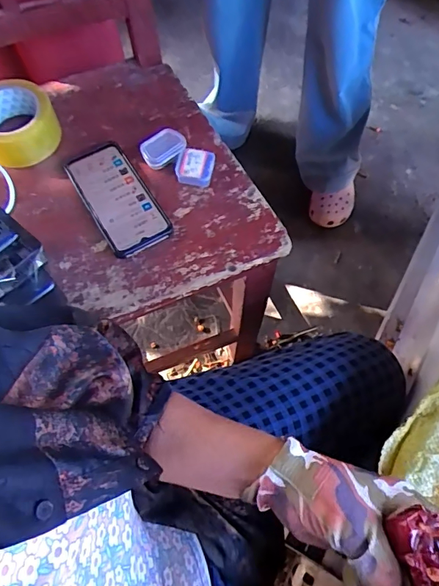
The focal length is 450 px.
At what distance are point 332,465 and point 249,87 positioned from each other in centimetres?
121.8

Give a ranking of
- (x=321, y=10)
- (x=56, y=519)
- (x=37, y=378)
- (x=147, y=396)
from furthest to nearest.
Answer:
(x=321, y=10)
(x=147, y=396)
(x=37, y=378)
(x=56, y=519)

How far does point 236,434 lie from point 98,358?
0.120 meters

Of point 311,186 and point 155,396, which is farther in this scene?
point 311,186

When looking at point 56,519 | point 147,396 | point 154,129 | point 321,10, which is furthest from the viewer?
point 321,10

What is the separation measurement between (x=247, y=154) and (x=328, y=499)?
3.771 feet

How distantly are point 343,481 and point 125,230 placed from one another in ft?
1.223

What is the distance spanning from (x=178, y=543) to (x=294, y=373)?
19.4cm

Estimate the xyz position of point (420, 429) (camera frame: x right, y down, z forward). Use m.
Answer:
(0.176, 0.119, 0.391)

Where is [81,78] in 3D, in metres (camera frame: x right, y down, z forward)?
(-0.211, -0.329, 0.686)

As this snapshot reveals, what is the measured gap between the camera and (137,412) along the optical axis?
346mm

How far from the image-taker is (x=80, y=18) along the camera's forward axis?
26.14 inches

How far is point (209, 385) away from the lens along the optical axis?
0.486 m

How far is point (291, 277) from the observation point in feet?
3.451

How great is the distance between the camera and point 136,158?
0.605 m

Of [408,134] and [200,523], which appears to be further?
[408,134]

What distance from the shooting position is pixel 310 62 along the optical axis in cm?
101.8

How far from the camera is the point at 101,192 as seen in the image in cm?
55.8

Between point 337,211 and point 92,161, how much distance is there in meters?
0.710

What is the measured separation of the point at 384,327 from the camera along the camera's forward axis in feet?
2.411

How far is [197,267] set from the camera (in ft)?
1.726

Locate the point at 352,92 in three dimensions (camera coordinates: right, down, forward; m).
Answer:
(0.289, -0.436, 0.974)

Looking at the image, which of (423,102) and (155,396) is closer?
(155,396)
